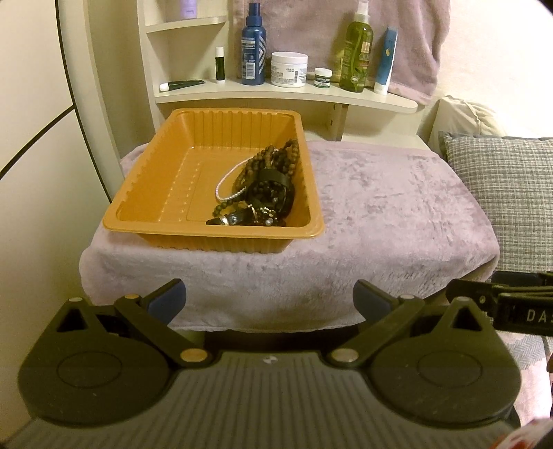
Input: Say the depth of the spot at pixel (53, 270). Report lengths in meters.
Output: 0.373 meters
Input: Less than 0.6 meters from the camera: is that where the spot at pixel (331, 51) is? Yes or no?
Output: yes
